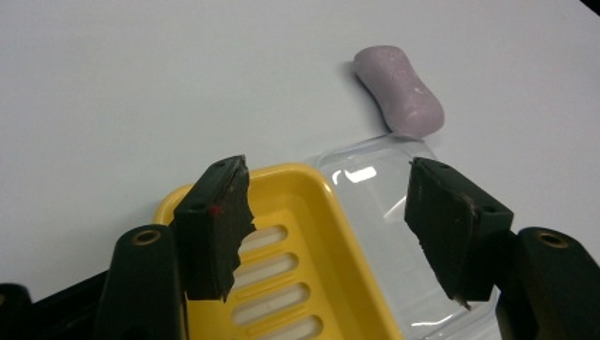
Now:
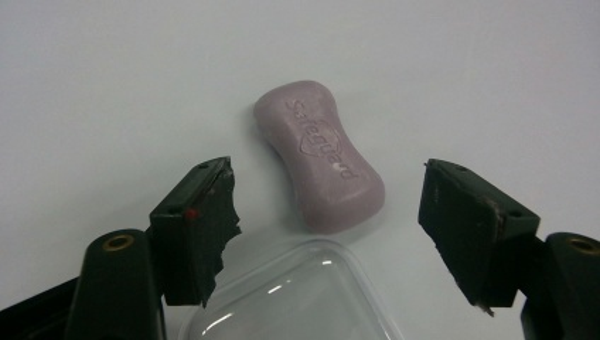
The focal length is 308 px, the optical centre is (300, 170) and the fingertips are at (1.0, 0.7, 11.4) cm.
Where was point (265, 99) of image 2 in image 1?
[364, 51]
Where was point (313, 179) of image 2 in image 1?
[401, 94]
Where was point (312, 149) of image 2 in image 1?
[399, 78]
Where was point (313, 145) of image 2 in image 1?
[400, 76]
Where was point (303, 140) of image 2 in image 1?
[394, 73]
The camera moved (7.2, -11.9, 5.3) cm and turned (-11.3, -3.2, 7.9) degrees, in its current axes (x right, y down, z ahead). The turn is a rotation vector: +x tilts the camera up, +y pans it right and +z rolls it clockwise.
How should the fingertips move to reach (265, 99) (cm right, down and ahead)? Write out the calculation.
Same point in image 1: (364, 51)
Lens distortion: small
With the camera's turn undone = (364, 51) rotated by (11.3, 3.2, -7.9) degrees = (367, -38)
Parallax in y = -38 - 99 = -137 px
Pixels from centre = -38 - 170 = -208 px
Depth = (focal length * move down - pixels from centre * move ahead) / parallax = (308 * (-11.9) - (-208) * 5.3) / (-137) = (-3665.2 - (-1102.4)) / (-137) = -2562.8 / (-137) = 18.7 cm
Right of the camera = (x - centre x) * depth / focal length = (265 - 300) * 18.7 / 308 = -2.1 cm
Down from the camera = (y - centre y) * depth / focal length = (99 - 170) * 18.7 / 308 = -4.3 cm
From the fingertips = (right, down, depth) - fingertips = (-2.1, -4.3, 18.7) - (1.0, 0.7, 11.4) = (-3.1, -5.0, 7.3) cm
Would the fingertips close on that exact spot? no
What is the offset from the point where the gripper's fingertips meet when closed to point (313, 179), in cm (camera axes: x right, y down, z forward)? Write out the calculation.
Same point in image 1: (401, 94)
Lens distortion: small
With the camera's turn undone = (401, 94) rotated by (11.3, 3.2, -7.9) degrees = (412, 7)
Parallax in y = 7 - 179 = -172 px
Pixels from centre = 7 - 170 = -163 px
Depth = (focal length * move down - pixels from centre * move ahead) / parallax = (308 * (-11.9) - (-163) * 5.3) / (-172) = (-3665.2 - (-863.9)) / (-172) = -2801.3 / (-172) = 16.3 cm
Right of the camera = (x - centre x) * depth / focal length = (313 - 300) * 16.3 / 308 = 0.7 cm
Down from the camera = (y - centre y) * depth / focal length = (179 - 170) * 16.3 / 308 = 0.5 cm
From the fingertips = (right, down, depth) - fingertips = (0.7, 0.5, 16.3) - (1.0, 0.7, 11.4) = (-0.3, -0.2, 4.9) cm
Would the fingertips close on that exact spot? no
